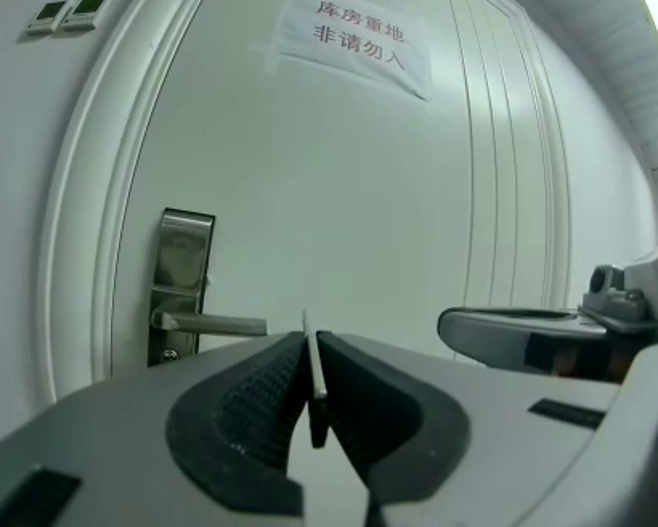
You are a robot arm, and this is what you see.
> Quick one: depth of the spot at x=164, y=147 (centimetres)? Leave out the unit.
26.3
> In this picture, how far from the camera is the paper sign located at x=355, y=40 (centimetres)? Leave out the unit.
33.0
